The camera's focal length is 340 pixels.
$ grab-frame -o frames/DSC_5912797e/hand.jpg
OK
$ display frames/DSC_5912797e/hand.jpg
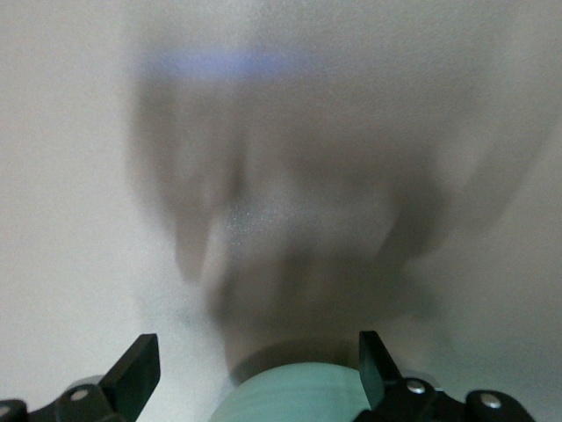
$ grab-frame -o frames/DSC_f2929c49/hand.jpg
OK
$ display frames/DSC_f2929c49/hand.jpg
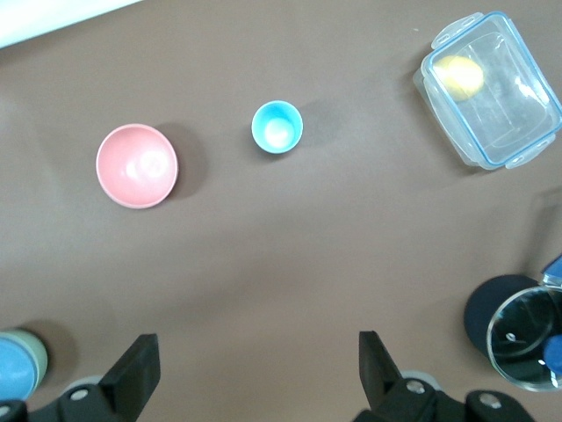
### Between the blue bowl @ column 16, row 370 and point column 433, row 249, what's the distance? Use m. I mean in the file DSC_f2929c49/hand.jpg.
The blue bowl @ column 16, row 370 and point column 433, row 249 sit about 0.769 m from each other.

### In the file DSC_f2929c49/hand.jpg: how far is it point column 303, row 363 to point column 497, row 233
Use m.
The distance separating point column 303, row 363 and point column 497, row 233 is roughly 0.416 m.

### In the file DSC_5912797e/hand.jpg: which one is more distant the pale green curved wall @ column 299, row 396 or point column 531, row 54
Of the pair the pale green curved wall @ column 299, row 396 and point column 531, row 54, the one farther out is the pale green curved wall @ column 299, row 396.

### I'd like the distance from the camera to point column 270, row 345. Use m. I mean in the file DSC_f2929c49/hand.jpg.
The estimated depth of point column 270, row 345 from the camera is 0.626 m.

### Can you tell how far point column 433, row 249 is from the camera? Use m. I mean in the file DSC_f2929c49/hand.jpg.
Point column 433, row 249 sits 0.594 m from the camera.

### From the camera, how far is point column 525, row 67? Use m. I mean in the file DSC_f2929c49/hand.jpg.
The range from the camera to point column 525, row 67 is 0.504 m.

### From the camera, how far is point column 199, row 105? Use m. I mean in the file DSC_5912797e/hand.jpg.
The estimated depth of point column 199, row 105 from the camera is 0.122 m.

